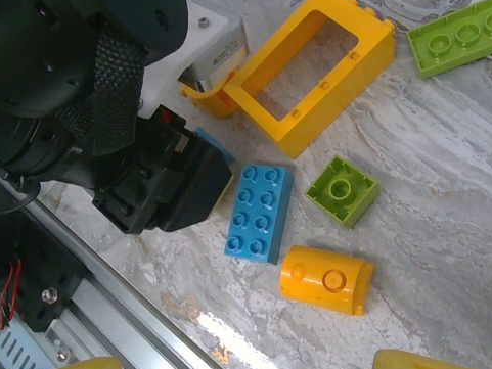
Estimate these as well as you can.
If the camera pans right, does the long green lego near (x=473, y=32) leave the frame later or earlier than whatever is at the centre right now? later
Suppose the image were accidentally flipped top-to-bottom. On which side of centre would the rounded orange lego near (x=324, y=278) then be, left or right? right
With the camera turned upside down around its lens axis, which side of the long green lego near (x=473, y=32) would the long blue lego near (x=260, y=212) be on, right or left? right
